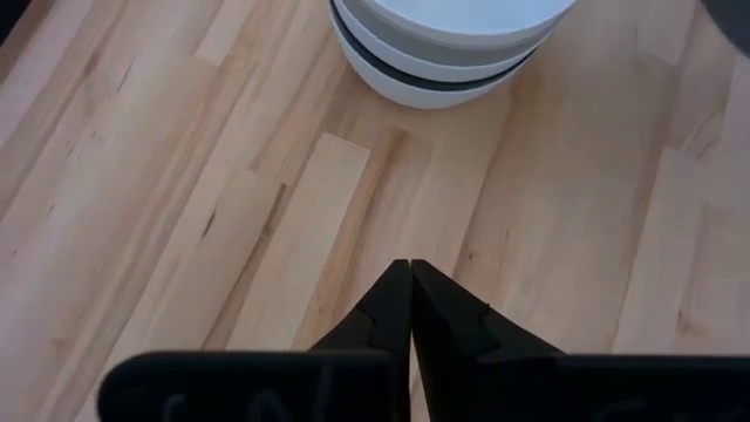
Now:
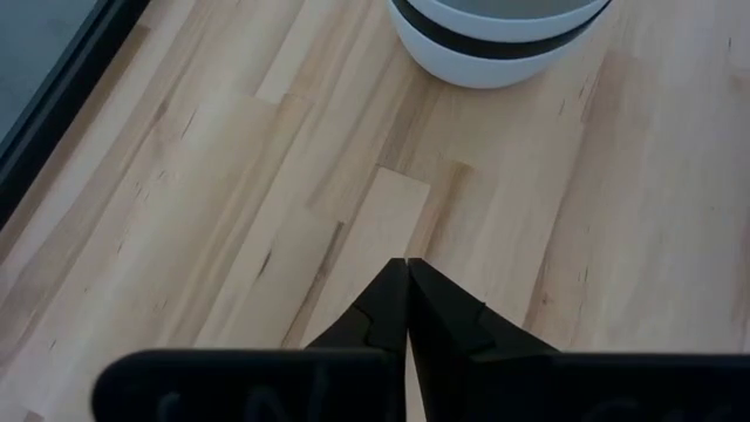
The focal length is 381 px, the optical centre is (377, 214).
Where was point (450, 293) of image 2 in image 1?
on the gripper
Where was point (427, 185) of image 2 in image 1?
[367, 150]
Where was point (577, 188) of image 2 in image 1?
[503, 155]
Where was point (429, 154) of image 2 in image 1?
[370, 120]
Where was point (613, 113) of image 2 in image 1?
[538, 88]
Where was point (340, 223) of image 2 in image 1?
[283, 185]
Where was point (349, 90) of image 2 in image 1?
[292, 54]
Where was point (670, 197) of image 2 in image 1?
[581, 166]
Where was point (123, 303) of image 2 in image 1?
[59, 265]
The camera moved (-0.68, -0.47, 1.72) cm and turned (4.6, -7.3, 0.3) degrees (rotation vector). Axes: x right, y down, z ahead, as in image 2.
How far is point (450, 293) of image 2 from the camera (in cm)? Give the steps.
Match in image 1: it moves with the camera, so can't triangulate
Depth by eye ~ 8.2 cm
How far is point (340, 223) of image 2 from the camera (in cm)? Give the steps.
Match in image 1: (283, 185)
Lens distortion: small
Corrected for the turn = (283, 185) rotated by (-4.6, 7.3, -0.3) degrees = (333, 216)
Parallax in x = 333 - 340 = -7 px, too small to triangulate
Depth by eye ~ 27.8 cm
